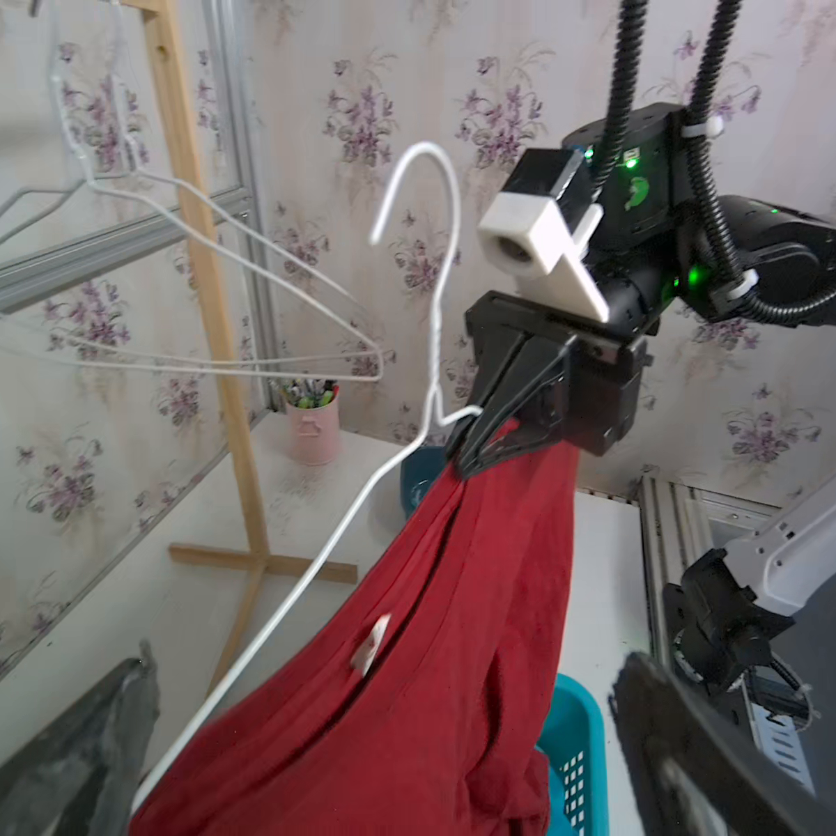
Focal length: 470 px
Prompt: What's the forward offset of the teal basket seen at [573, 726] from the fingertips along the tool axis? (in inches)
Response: 7.8 in

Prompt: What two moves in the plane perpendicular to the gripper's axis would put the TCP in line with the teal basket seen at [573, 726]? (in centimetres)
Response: Right: 17.1 cm, down: 34.7 cm

